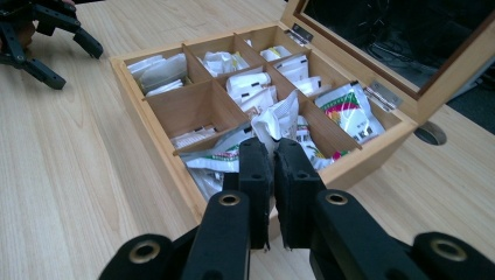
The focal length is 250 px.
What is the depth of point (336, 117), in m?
0.264
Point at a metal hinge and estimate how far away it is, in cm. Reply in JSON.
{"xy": [381, 96], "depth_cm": 27.1}
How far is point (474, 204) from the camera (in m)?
0.284
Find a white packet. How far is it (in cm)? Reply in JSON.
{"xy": [344, 104], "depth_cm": 27.1}
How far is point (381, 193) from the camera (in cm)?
28.1
